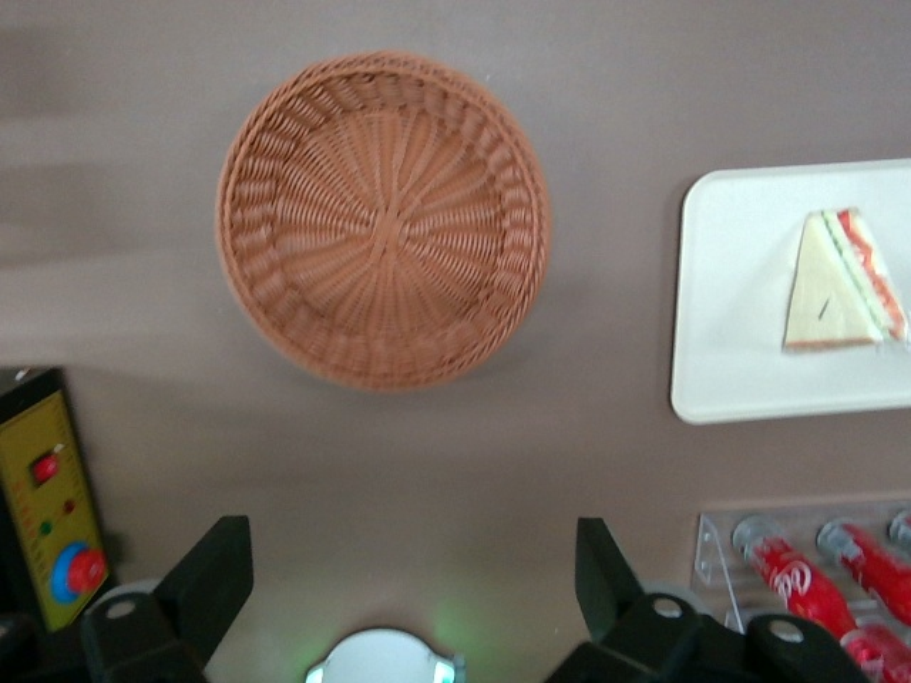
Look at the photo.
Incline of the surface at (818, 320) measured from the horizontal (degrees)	88 degrees
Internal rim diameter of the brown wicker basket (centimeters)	27.3 cm
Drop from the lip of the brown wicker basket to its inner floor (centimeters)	4.6 cm
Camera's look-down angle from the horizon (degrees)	73 degrees
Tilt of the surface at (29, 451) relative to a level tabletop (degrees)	89 degrees
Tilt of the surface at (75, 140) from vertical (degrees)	90 degrees
